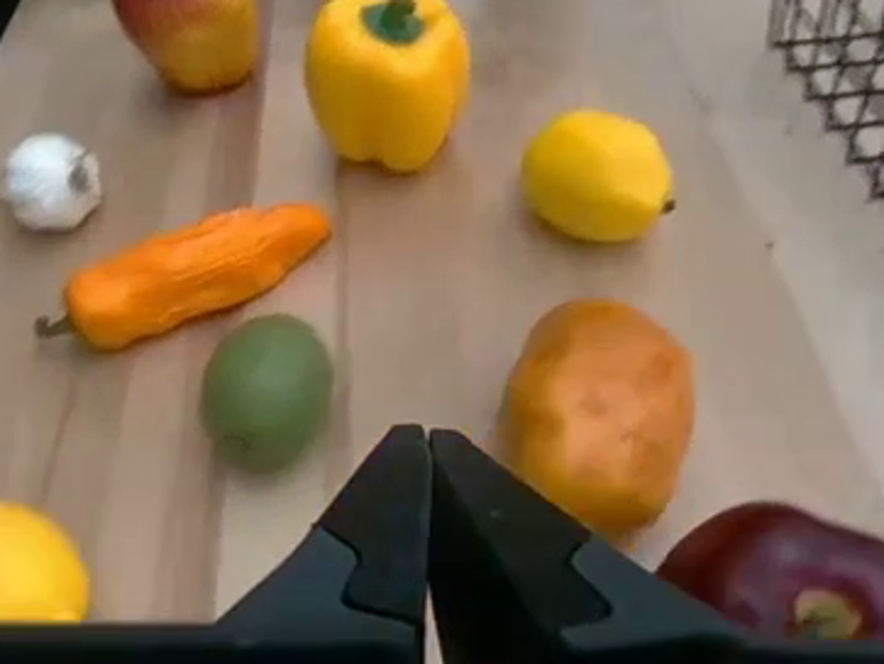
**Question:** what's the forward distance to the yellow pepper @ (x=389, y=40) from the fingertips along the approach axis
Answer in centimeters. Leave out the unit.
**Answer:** 27.1

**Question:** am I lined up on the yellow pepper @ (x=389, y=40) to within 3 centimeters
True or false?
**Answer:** false

